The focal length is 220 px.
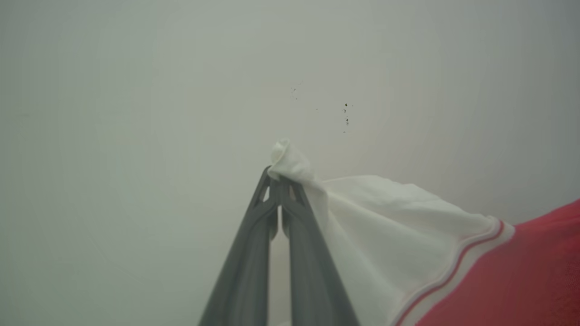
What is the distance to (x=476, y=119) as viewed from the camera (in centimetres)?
40.4

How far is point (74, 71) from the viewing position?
38.2 centimetres

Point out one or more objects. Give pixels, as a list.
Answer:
- garment [385,226]

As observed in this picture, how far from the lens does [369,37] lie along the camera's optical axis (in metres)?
0.399

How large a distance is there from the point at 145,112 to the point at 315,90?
0.973 feet

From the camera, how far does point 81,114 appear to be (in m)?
0.371

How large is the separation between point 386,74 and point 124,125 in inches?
18.54

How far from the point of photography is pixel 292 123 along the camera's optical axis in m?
0.392

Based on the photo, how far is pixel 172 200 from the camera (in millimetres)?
376

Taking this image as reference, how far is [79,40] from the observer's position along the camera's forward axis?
387mm

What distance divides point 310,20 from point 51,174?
20.99 inches

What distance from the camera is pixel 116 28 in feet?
1.270

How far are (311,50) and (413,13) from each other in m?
0.207

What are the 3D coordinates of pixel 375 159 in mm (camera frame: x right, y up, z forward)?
(157, -7, 398)

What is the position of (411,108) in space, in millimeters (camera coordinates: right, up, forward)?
(225, 85, 402)
